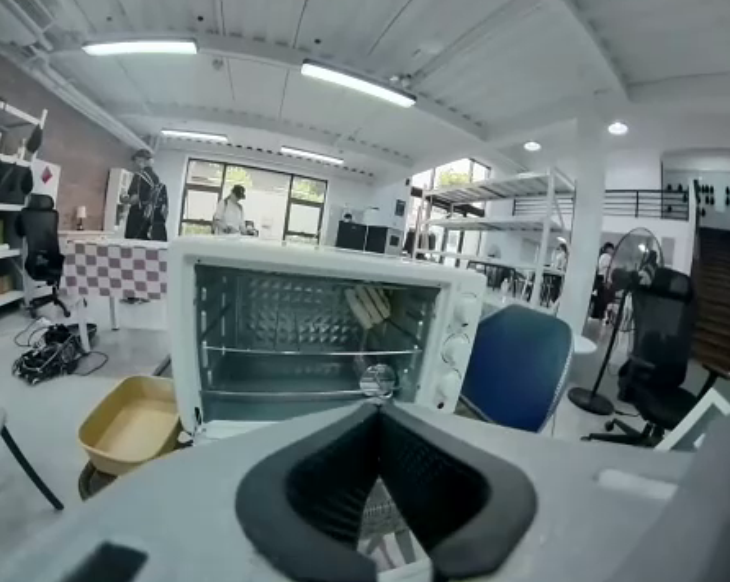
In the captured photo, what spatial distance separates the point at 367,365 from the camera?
46.1 centimetres

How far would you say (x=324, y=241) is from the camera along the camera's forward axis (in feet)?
16.900

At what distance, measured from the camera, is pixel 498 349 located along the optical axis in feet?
2.460

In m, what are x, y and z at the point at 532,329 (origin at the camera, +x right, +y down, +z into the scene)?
(0.529, 0.126, 0.682)

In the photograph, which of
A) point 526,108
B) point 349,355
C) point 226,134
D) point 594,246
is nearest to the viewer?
point 349,355

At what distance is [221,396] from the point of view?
1.104 feet

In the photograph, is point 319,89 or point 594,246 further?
point 319,89

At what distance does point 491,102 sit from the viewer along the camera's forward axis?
7.530 ft

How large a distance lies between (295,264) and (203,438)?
259 mm

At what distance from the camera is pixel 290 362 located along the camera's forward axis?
1.624ft

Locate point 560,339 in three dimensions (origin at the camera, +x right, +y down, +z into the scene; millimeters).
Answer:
(559, 145, 587)

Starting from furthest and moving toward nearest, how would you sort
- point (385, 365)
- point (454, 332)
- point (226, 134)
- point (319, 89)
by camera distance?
point (226, 134)
point (319, 89)
point (385, 365)
point (454, 332)

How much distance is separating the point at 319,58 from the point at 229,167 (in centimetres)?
327.3

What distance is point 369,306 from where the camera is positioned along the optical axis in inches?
18.84

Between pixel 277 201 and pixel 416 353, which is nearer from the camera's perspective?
pixel 416 353

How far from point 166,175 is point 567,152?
25.419 feet

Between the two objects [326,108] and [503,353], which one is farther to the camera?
[326,108]

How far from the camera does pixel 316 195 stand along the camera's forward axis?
16.414 ft

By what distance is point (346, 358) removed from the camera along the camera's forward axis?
53.7 centimetres

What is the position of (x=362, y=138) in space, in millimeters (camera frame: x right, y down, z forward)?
(-66, -2780, 4026)

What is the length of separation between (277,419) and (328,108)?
4043 millimetres

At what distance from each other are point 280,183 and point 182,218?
2.139 m

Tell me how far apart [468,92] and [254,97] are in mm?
2919
